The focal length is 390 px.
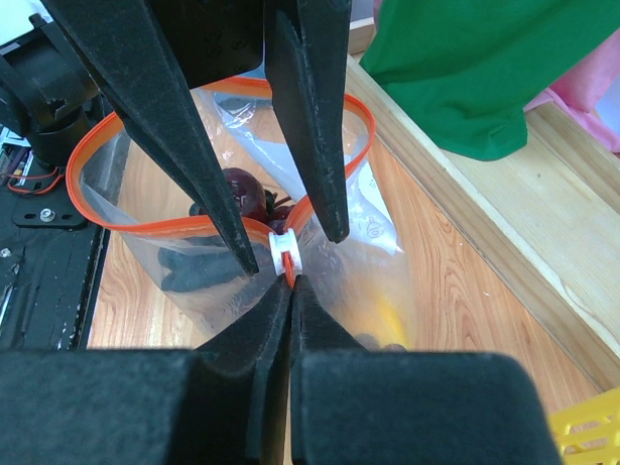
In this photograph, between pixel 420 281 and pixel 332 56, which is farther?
pixel 420 281

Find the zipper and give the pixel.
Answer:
[75, 175]

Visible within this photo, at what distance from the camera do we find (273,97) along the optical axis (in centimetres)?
15.1

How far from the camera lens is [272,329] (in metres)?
0.091

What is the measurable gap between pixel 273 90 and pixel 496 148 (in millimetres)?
481

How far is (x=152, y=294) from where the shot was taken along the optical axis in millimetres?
385

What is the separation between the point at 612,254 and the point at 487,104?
0.246 metres

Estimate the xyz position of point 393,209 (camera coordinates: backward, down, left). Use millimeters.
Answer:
(-478, -28, -102)

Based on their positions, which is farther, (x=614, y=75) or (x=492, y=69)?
(x=614, y=75)

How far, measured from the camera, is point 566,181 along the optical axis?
539mm

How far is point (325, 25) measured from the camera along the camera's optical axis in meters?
0.106

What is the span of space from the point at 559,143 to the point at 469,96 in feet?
0.515

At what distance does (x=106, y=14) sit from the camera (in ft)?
0.278

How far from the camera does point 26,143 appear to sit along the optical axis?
1.482 ft

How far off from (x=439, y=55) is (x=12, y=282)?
1.716 ft

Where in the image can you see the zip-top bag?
[374, 246]

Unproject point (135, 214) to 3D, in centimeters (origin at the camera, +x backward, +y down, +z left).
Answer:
(-42.6, -2.0, 19.0)

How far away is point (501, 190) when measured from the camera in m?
0.515

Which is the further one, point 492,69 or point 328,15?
point 492,69
